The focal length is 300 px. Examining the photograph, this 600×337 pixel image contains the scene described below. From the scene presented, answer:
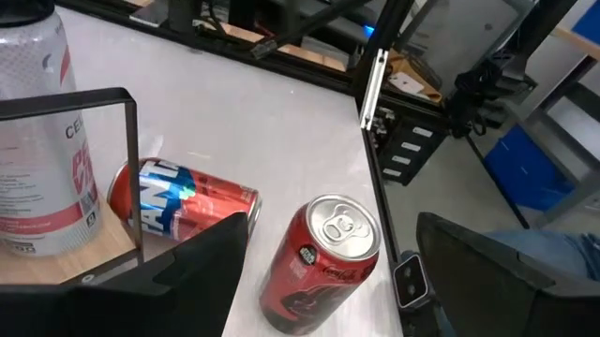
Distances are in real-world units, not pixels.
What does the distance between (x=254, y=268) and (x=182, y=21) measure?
1.568 feet

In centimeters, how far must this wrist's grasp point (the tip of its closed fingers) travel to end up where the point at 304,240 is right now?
8.5

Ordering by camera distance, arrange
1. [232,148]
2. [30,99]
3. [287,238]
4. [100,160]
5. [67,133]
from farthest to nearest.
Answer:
[232,148] > [100,160] > [287,238] > [67,133] > [30,99]

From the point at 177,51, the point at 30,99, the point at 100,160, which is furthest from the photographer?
the point at 177,51

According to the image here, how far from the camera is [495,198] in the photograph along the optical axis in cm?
212.0

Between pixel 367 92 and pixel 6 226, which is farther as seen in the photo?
pixel 367 92

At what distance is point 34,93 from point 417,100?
0.685m

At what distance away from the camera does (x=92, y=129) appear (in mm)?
349

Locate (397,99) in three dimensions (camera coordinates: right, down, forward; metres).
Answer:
(0.207, -0.156, 0.659)

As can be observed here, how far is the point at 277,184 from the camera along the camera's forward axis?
38.3 cm

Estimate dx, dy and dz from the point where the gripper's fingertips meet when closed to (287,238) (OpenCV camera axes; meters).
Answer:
(-0.020, 0.026, 0.097)

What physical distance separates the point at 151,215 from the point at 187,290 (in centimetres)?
21.0

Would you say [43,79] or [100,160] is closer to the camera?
[43,79]

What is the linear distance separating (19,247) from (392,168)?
68.5cm

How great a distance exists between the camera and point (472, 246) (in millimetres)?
76

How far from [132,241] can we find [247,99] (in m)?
0.321

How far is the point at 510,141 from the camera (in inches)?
92.07

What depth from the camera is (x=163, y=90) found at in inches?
17.46

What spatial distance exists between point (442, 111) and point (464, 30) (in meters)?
2.270

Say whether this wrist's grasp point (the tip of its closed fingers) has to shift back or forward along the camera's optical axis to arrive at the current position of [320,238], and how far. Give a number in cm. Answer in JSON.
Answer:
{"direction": "forward", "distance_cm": 7.9}

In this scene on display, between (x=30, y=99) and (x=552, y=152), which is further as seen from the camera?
(x=552, y=152)

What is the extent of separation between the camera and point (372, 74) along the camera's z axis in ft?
1.858

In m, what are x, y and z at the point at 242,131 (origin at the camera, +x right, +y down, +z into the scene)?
(-0.086, -0.057, 0.435)

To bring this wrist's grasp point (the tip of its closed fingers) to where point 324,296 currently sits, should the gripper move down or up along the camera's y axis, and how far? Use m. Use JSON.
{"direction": "down", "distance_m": 0.065}

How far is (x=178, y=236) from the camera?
10.06 inches

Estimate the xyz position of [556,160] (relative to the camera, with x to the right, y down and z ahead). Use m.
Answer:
(1.659, -0.072, 1.962)

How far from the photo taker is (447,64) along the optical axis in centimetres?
262.7
